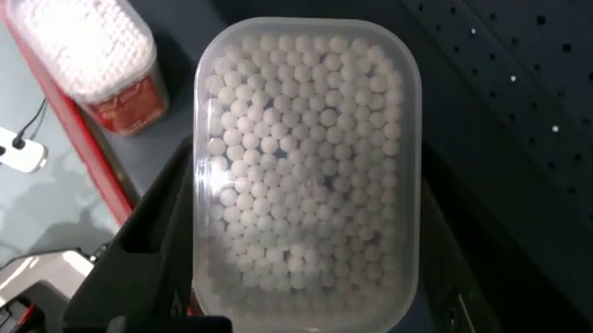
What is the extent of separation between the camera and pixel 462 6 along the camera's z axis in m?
0.304

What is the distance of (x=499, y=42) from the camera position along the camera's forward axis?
0.972 feet

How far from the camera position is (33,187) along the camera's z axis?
1096 millimetres

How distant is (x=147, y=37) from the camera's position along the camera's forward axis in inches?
8.36

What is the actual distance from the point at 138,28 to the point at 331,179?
0.174 metres

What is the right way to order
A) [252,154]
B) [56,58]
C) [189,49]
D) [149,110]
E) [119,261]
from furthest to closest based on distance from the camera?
[189,49], [149,110], [56,58], [252,154], [119,261]

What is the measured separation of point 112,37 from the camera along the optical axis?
0.685 feet

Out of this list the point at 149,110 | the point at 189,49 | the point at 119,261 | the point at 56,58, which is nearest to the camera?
the point at 119,261

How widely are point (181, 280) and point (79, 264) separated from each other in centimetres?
95.1

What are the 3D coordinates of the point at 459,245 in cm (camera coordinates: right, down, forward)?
(3.6, 1.8, 8.7)

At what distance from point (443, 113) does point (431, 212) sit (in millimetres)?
251

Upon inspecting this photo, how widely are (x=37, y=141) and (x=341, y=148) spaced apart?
132.0 centimetres

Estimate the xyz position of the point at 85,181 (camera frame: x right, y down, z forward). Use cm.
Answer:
(-65.3, 4.8, 111.1)

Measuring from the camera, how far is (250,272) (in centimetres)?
10.0

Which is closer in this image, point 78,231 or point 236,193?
point 236,193

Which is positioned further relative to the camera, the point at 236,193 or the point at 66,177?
the point at 66,177

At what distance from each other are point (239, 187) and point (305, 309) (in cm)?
3.7

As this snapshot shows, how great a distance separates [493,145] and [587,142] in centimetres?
6.1

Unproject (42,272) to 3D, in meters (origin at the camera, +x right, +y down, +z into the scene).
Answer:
(-0.608, 0.254, 0.856)

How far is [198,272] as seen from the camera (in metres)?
0.100

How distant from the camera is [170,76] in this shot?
300 mm

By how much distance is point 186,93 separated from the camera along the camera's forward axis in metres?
0.297

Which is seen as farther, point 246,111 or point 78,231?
point 78,231
